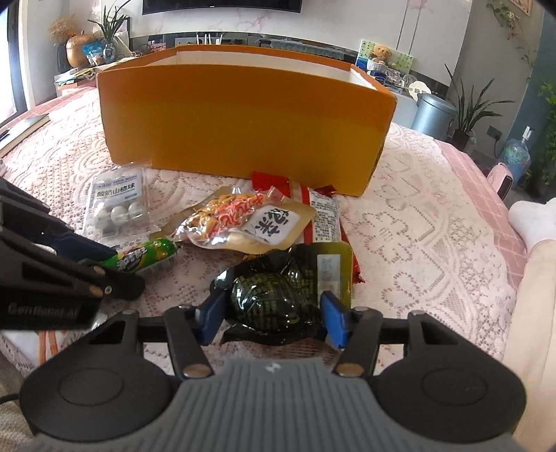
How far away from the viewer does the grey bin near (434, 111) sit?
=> 117.2 cm from the camera.
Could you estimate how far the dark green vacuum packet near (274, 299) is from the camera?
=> Maybe 12.5 cm.
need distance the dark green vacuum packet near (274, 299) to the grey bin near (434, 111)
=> Somewhere around 157.5 cm.
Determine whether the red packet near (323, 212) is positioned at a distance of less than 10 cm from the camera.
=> nope
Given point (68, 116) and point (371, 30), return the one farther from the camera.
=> I'd go with point (371, 30).
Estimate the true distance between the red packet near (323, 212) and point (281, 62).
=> roughly 27.8 cm
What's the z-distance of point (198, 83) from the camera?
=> Somewhere near 18.8 cm.
